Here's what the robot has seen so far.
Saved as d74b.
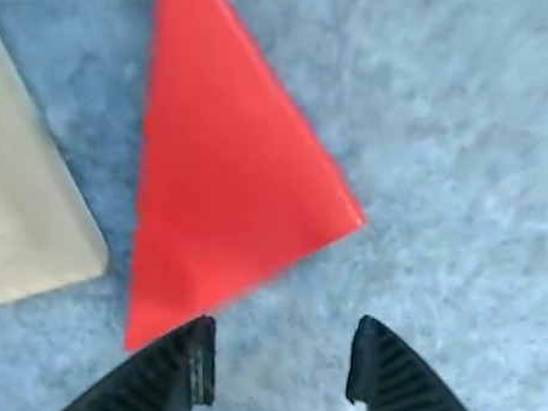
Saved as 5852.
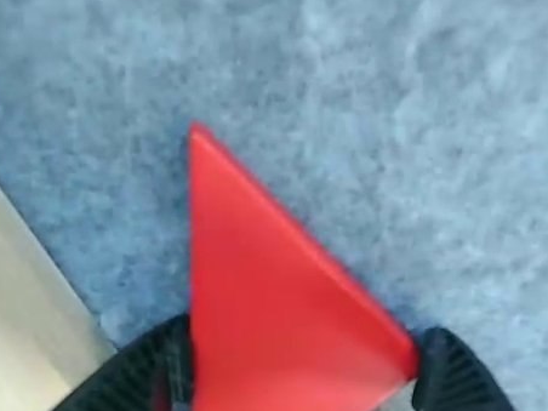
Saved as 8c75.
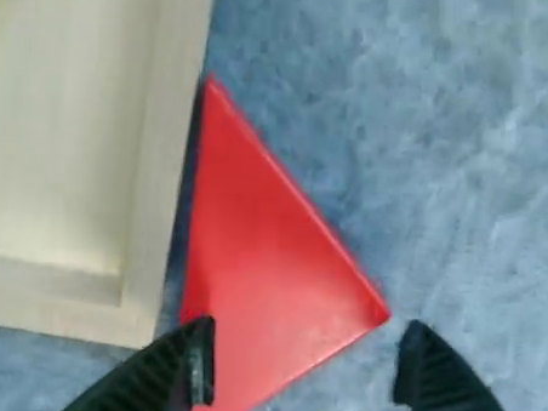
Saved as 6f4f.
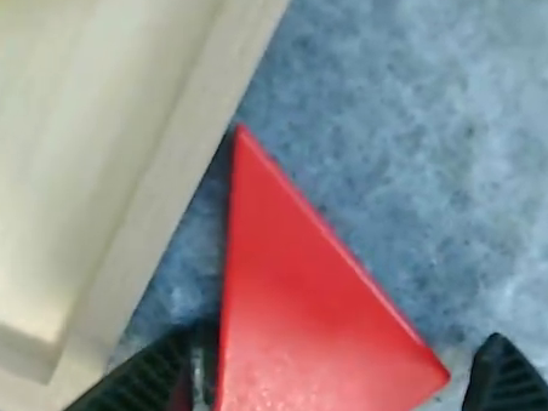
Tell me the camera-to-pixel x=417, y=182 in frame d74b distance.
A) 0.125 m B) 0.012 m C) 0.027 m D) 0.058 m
A)
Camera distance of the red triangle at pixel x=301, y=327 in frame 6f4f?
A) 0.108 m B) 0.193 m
A)
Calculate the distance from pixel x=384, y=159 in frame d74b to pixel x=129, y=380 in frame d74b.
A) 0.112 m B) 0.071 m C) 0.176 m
B)
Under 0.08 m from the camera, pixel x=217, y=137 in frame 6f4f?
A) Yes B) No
B)
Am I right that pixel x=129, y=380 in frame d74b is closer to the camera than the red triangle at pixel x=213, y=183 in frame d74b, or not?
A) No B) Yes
B)
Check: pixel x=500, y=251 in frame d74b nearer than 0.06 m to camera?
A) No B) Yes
A)
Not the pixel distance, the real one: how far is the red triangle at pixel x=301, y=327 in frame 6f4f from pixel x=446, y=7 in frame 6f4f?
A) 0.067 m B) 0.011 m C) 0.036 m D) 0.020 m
A)
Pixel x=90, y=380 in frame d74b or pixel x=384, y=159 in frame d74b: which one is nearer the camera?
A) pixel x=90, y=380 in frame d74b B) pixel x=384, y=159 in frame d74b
B)
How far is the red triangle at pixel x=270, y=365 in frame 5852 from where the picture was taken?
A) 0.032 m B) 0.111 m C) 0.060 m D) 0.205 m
B)
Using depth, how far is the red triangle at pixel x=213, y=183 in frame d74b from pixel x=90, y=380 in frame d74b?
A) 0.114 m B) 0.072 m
B)
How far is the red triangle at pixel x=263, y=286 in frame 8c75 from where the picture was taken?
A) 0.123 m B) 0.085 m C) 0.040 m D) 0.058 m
A)
